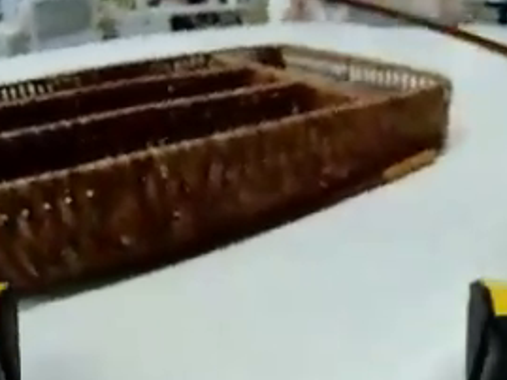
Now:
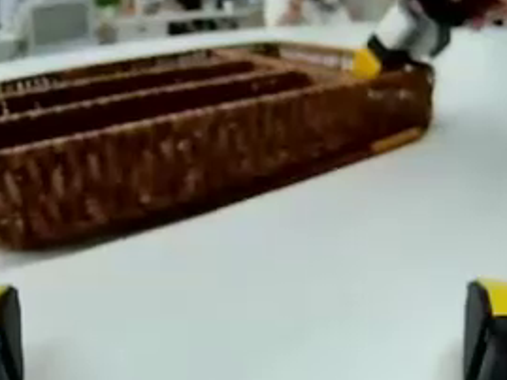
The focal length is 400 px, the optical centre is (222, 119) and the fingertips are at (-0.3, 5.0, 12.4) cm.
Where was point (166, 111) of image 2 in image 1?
[147, 144]
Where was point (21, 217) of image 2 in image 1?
out of view
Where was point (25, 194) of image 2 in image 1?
out of view
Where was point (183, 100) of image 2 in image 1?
[173, 122]
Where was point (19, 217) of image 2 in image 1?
out of view
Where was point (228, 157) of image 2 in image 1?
[223, 193]
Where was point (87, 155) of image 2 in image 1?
[57, 198]
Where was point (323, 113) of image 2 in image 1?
[329, 139]
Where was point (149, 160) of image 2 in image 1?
[130, 201]
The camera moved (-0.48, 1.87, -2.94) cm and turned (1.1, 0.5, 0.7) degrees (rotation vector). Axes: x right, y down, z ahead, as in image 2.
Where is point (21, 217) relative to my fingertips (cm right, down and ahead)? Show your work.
Match in image 1: out of view, so can't triangulate
Estimated depth ≈ 16.9 cm
Right of the camera ≈ -9.6 cm
Down from the camera ≈ 4.6 cm
From the fingertips = (right, down, depth) - fingertips = (-9.6, 4.6, 16.9) - (-0.3, 5.0, 12.4) = (-9.3, -0.4, 4.5) cm
Between the fingers? no
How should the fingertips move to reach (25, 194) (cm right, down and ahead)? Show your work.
Match in image 1: out of view, so can't triangulate
Estimated depth ≈ 16.8 cm
Right of the camera ≈ -9.2 cm
Down from the camera ≈ 3.5 cm
From the fingertips = (right, down, depth) - fingertips = (-9.2, 3.5, 16.8) - (-0.3, 5.0, 12.4) = (-8.9, -1.5, 4.4) cm
Between the fingers? no
